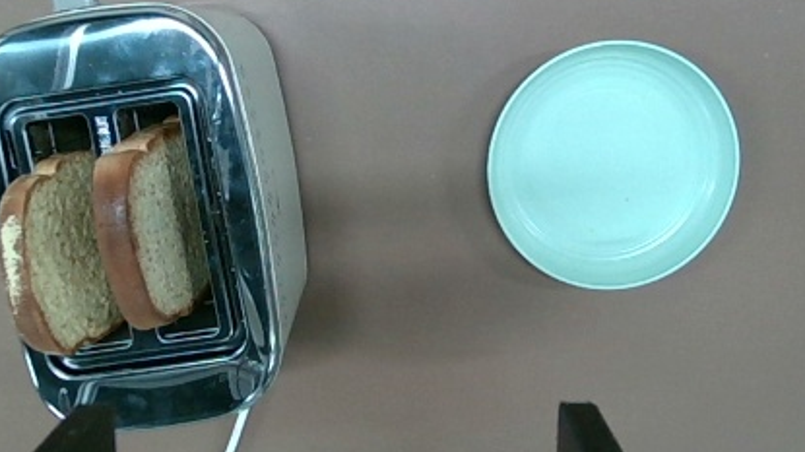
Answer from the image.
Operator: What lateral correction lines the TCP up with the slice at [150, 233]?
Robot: 11.7 centimetres left
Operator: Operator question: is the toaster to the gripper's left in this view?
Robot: Yes
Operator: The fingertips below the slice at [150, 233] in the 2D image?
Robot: Yes
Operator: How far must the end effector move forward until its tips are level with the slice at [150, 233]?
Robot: 24.0 centimetres
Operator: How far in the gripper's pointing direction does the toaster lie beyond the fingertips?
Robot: 25.6 centimetres
